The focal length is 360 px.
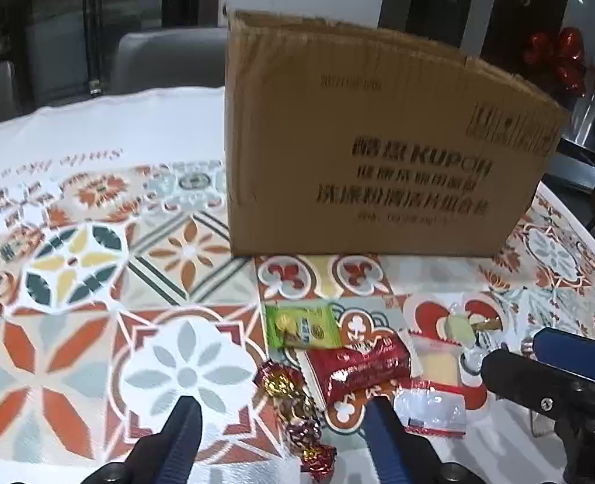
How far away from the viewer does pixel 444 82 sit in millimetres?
176

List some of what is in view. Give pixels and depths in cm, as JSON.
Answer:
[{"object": "green packet", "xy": [300, 325], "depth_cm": 19.2}, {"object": "red packet", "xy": [361, 368], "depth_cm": 17.0}, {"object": "open cardboard box", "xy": [382, 161], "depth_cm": 20.9}, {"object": "yellow biscuit", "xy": [437, 365], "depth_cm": 18.6}]

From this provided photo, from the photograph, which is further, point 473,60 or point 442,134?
point 473,60

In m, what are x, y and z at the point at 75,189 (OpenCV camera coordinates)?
(-0.214, -0.061, 0.302)

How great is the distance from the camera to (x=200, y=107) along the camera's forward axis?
49.1cm

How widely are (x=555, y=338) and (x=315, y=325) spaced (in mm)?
133

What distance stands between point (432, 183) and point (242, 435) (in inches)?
7.49

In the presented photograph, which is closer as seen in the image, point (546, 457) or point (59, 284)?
point (546, 457)

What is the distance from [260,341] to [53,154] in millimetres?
371

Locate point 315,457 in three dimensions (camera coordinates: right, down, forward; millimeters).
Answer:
(9, 92, 134)

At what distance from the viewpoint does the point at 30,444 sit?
0.409 feet

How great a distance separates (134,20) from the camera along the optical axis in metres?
1.107

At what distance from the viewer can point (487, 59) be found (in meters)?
2.042

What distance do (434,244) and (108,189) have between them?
0.290 meters

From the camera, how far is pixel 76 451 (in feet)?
0.424

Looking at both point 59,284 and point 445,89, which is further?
point 59,284

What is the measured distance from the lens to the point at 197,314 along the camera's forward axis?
20.6 cm

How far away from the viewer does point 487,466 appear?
0.148 metres
